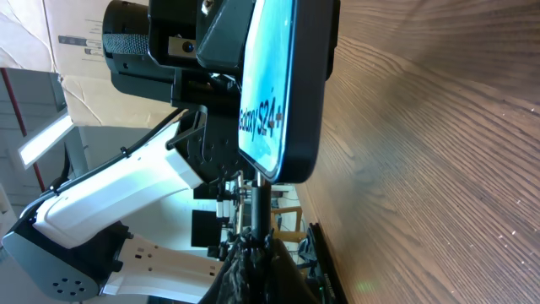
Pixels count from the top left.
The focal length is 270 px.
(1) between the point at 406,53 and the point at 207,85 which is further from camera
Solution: the point at 406,53
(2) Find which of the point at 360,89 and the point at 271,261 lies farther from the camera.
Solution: the point at 360,89
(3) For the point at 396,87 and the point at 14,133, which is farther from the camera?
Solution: the point at 14,133
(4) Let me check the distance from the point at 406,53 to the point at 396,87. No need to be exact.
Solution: ~4 cm
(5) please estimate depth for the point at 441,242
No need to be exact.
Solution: ~26 cm
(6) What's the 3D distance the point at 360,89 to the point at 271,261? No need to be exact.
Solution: ~40 cm
